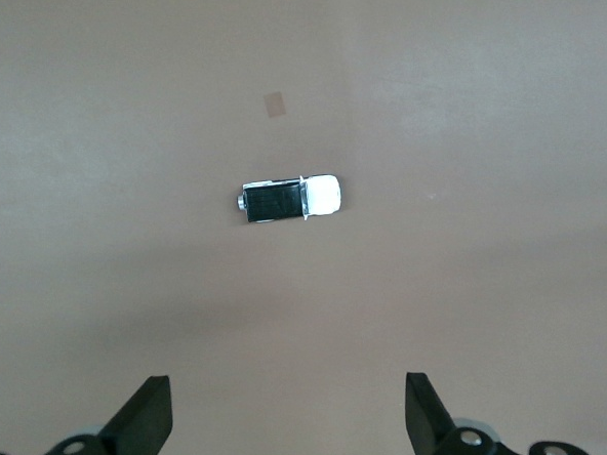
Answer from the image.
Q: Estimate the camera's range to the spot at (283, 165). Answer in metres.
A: Roughly 0.538 m.
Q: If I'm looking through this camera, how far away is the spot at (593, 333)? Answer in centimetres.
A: 57.5 cm or so.
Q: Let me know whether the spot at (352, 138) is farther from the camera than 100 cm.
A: no
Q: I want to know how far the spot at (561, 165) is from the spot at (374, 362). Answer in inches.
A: That's roughly 15.1 in.
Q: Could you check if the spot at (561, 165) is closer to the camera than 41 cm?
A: no
